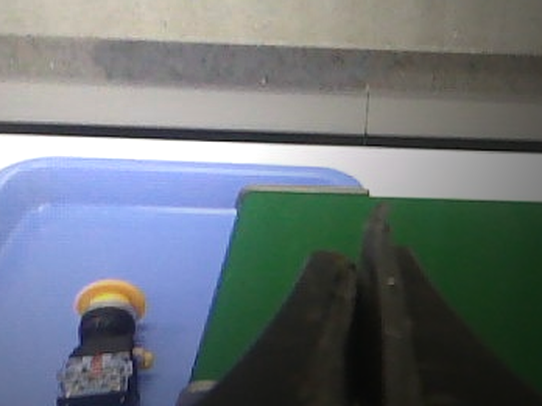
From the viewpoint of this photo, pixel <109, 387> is 401 millimeters away.
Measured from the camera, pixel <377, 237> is 113 millimeters away.
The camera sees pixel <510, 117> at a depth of 604 millimeters.
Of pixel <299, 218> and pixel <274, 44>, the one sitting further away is pixel <274, 44>.
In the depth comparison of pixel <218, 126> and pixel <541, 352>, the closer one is pixel <541, 352>.
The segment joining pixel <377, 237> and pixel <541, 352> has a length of 268 millimeters.
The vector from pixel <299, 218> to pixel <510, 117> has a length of 251 millimeters.
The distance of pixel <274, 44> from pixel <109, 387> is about 296 millimeters.
